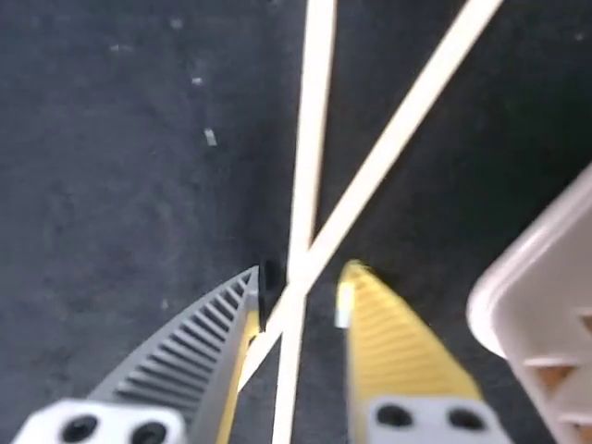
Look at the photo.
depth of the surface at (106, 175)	11.8 cm
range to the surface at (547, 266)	11.7 cm
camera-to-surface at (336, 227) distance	12.2 cm
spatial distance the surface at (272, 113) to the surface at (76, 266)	7.7 cm
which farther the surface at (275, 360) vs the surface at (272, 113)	the surface at (275, 360)
